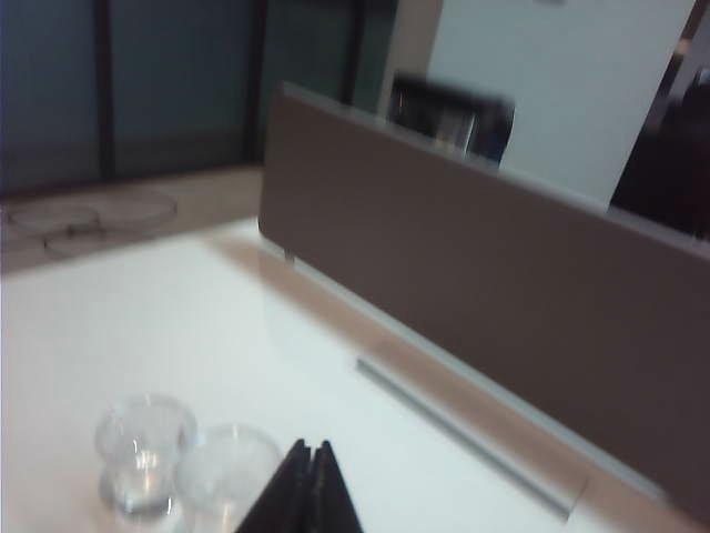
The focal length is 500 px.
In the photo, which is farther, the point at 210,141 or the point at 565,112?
the point at 210,141

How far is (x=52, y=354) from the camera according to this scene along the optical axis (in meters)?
0.725

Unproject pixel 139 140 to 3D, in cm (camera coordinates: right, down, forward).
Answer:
(-114.7, -64.2, 261.7)

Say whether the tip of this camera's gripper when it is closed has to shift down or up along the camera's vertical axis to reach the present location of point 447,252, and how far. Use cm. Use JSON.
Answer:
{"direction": "up", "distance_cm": 5.7}

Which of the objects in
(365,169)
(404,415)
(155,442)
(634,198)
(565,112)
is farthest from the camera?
(634,198)

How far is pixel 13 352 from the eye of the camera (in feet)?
2.343

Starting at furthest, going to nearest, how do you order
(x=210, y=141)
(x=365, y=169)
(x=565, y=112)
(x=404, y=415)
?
(x=210, y=141), (x=565, y=112), (x=365, y=169), (x=404, y=415)

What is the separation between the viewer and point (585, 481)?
2.342 feet

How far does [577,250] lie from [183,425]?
534 mm

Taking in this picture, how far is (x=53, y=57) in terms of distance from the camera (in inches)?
84.10

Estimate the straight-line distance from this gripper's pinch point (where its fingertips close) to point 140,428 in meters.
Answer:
0.486

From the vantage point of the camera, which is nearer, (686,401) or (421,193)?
(686,401)

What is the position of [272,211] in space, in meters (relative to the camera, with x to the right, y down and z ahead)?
(-0.188, -0.113, 1.066)

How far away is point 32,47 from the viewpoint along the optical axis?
81.01 inches

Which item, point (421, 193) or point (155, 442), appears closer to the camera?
point (155, 442)

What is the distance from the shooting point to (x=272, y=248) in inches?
45.13

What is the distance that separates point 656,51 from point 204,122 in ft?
7.353

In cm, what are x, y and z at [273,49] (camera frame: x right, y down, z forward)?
(-51.1, -125.3, 294.8)

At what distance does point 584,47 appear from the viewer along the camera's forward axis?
220.7 centimetres

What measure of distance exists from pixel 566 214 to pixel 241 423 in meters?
0.520

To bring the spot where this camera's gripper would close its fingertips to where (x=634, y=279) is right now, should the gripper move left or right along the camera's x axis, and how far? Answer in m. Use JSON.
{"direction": "right", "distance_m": 0.357}

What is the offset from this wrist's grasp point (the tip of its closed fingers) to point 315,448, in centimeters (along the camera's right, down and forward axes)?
(-5.1, 20.3, 56.8)

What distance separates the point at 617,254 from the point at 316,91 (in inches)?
117.14

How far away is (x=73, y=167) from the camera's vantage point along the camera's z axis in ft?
7.924

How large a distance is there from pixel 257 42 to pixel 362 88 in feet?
2.819

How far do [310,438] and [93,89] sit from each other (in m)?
2.254

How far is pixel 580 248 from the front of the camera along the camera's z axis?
0.679 meters
